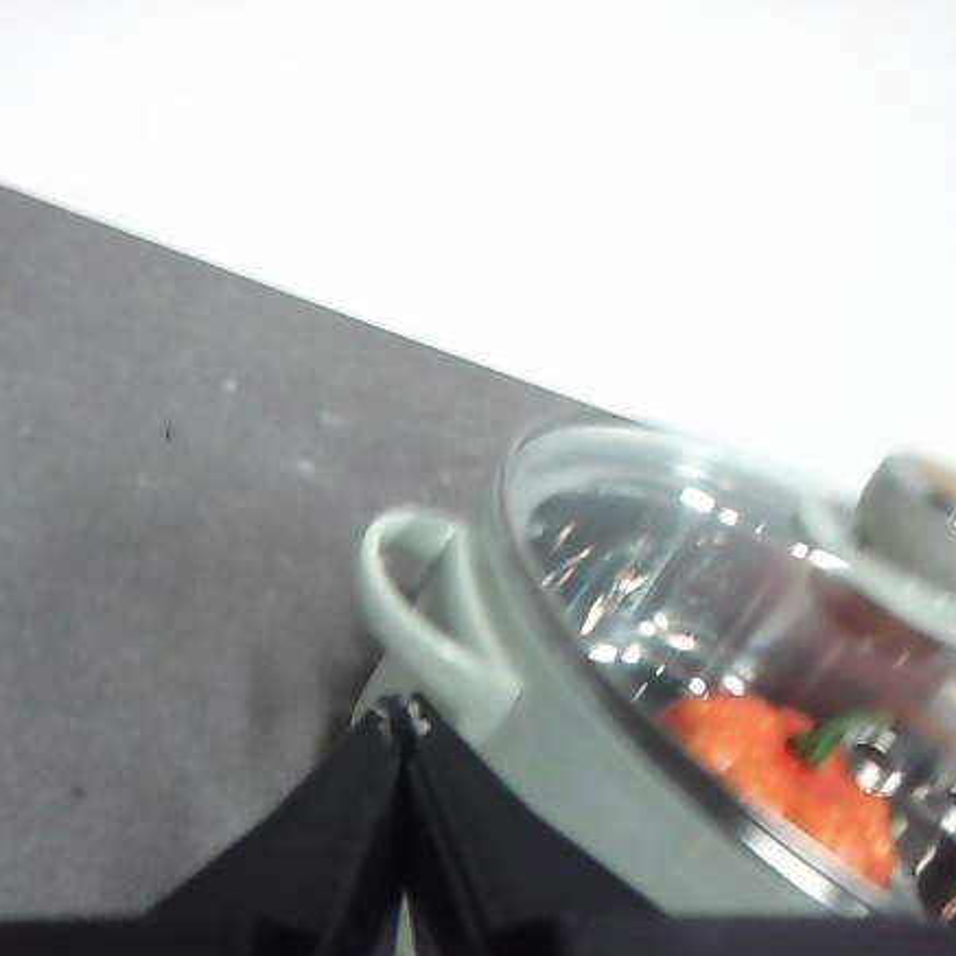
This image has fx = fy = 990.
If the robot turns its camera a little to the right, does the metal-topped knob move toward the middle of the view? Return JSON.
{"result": "yes"}
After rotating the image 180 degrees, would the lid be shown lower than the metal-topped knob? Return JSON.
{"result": "no"}
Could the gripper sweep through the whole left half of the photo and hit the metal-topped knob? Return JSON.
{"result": "no"}
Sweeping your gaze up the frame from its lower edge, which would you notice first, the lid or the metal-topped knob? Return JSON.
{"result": "the lid"}
